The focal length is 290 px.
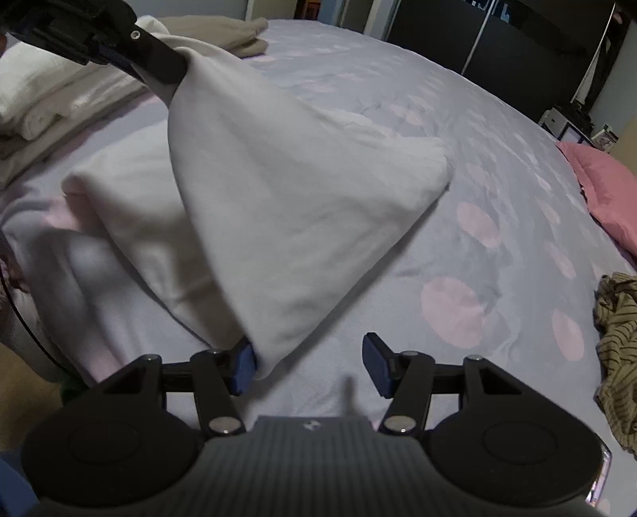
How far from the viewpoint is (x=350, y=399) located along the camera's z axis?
0.173 metres

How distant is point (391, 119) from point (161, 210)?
0.400 metres

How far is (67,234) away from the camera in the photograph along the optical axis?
0.182 metres

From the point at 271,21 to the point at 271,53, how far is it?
0.755m

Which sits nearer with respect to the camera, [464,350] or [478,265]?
[464,350]

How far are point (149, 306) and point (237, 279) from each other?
89 mm

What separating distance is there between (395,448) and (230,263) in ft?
0.363

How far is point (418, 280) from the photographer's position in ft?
0.794

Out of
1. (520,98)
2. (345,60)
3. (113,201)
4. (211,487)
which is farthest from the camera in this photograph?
(520,98)

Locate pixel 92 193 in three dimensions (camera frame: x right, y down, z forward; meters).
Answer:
(-0.180, -0.061, 0.185)

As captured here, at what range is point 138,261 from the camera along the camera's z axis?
0.603 feet

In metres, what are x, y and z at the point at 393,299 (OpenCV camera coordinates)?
(0.061, 0.024, 0.224)

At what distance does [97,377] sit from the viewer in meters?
0.144

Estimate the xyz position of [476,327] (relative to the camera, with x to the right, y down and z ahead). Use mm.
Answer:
(140, 51, 226)

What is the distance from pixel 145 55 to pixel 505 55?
250.6 centimetres

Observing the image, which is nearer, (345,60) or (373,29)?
(345,60)

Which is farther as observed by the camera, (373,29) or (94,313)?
(373,29)

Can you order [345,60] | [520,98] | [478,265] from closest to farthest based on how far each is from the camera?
1. [478,265]
2. [345,60]
3. [520,98]

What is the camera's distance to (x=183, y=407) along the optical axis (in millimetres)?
139

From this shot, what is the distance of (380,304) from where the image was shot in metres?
0.219

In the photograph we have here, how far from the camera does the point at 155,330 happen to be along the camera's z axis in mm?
169

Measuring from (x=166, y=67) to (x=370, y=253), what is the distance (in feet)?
0.541

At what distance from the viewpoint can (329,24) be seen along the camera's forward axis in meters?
2.517
